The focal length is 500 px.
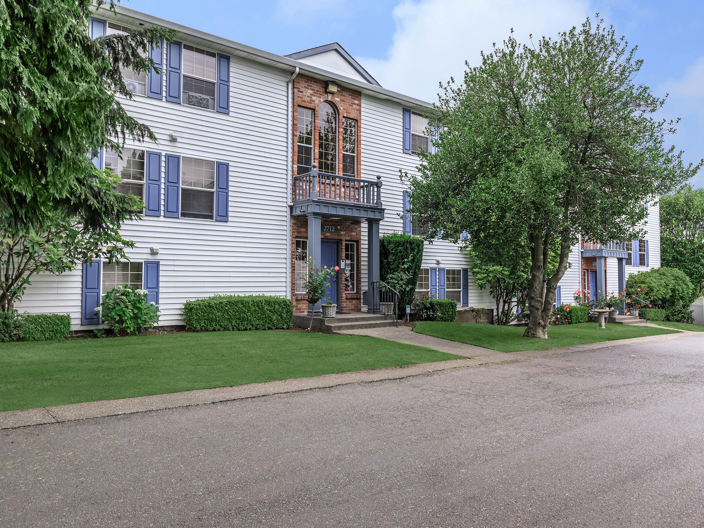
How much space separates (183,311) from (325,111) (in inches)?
312

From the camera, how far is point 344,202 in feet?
48.6

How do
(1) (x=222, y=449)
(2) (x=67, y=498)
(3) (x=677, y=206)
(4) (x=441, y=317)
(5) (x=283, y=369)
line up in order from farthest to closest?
(3) (x=677, y=206)
(4) (x=441, y=317)
(5) (x=283, y=369)
(1) (x=222, y=449)
(2) (x=67, y=498)

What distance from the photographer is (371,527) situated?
120 inches

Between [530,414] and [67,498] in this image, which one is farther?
[530,414]

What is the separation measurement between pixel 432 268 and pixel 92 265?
1160cm

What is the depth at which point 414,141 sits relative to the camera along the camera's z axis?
1869 centimetres

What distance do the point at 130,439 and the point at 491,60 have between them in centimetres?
1215

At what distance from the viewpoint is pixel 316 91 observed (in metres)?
16.0

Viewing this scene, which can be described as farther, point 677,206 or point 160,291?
point 677,206

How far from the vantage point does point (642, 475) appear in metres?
3.99

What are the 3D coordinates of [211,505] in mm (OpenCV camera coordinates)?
(-931, 1591, 3275)

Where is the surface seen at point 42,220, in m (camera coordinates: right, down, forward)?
(-3.50, -0.49, 5.58)

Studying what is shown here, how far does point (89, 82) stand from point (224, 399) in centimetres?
386

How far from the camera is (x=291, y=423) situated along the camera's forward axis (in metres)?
5.30

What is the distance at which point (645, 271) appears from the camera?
27.2m

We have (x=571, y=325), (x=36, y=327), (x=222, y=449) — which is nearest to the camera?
(x=222, y=449)

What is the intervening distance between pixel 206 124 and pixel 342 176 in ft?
13.6

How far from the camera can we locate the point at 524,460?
428cm

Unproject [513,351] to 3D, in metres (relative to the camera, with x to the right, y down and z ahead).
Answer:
(3.72, 2.02, 11.56)

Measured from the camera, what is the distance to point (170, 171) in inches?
514

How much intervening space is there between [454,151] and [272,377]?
26.5ft

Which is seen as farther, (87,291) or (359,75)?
(359,75)
